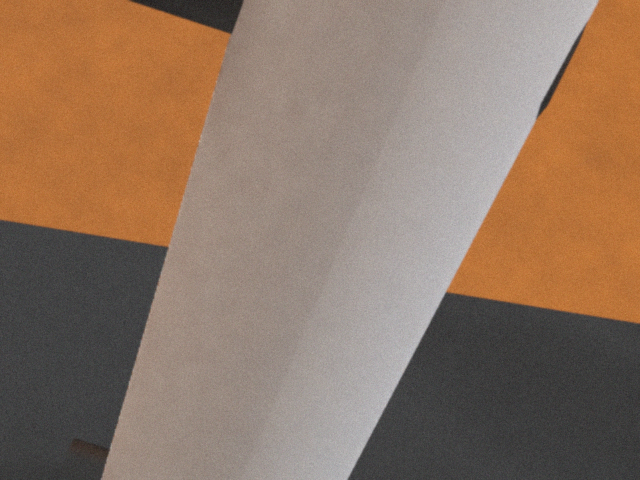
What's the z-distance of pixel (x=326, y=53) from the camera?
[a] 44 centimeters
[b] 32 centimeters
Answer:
a
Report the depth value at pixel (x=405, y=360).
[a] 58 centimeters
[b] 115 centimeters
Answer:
a
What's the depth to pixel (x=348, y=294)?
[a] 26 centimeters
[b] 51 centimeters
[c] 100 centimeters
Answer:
b
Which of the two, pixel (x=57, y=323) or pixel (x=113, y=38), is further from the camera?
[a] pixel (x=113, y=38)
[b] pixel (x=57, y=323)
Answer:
a
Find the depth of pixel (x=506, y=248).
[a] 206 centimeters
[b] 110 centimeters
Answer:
a
